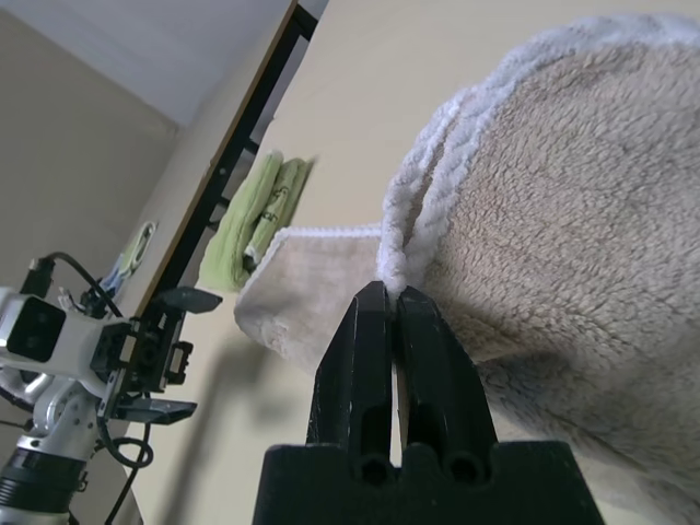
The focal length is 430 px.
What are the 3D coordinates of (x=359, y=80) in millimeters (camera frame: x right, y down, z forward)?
(18, -233, 539)

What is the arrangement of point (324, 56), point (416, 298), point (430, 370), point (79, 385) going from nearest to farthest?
point (430, 370), point (416, 298), point (79, 385), point (324, 56)

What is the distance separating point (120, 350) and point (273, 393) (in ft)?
0.403

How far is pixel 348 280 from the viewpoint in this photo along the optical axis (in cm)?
31.9

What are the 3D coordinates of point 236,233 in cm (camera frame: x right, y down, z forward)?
(-12.1, -3.4, 48.0)

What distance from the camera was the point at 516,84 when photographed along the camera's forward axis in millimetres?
129

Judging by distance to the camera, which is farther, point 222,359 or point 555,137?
point 222,359

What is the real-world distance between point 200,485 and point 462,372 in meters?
0.369

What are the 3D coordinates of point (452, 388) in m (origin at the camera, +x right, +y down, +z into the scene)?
(0.020, 0.023, 0.080)

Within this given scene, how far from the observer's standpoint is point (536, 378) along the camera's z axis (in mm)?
124

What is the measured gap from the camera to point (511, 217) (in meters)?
0.127

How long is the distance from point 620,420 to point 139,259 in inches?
52.00

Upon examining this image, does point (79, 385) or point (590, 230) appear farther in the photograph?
point (79, 385)

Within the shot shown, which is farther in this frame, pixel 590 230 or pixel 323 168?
pixel 323 168

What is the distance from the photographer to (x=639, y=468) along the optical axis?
0.117 metres

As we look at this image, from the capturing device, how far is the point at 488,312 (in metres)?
0.127

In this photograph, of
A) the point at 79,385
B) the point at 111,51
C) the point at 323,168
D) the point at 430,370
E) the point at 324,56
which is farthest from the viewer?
the point at 111,51

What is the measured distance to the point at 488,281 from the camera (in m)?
0.127

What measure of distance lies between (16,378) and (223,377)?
6.88 inches

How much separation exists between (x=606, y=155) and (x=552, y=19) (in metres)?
0.234

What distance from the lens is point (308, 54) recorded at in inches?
32.47

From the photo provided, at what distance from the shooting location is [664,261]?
0.365 feet
